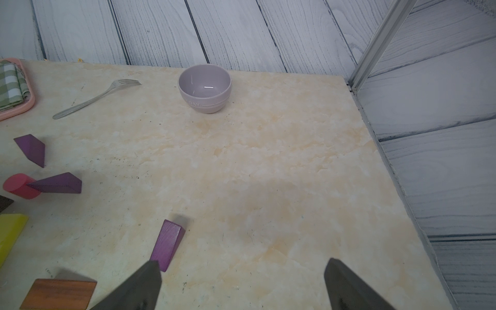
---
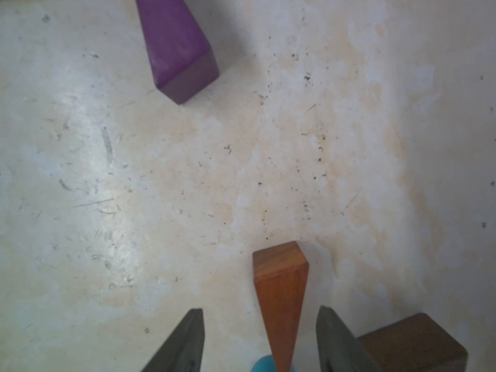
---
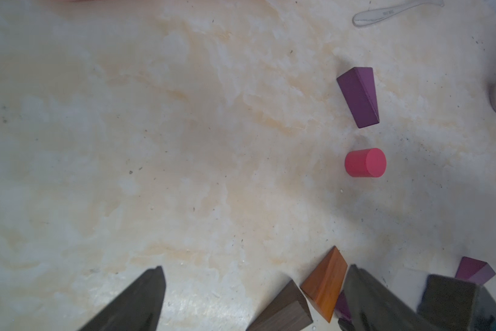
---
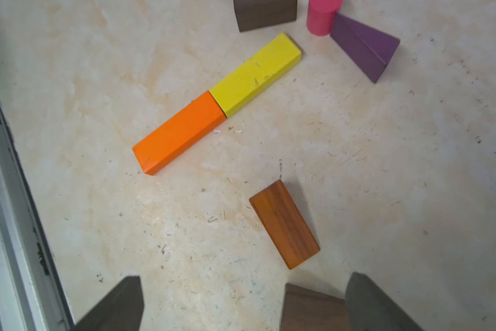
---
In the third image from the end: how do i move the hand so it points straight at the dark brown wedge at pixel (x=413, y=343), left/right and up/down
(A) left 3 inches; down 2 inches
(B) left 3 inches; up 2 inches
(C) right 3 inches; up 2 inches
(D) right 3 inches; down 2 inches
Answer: D
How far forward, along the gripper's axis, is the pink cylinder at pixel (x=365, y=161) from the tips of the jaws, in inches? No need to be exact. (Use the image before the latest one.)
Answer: 5 inches.
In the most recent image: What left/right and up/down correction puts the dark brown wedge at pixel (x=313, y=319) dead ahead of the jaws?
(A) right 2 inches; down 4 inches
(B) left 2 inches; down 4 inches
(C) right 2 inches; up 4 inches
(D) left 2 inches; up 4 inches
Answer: A
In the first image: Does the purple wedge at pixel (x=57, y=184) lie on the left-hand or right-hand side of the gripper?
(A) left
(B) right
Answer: A
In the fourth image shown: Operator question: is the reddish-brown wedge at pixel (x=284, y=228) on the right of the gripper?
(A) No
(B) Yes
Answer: B
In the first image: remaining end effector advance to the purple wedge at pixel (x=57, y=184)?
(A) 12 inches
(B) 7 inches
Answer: B
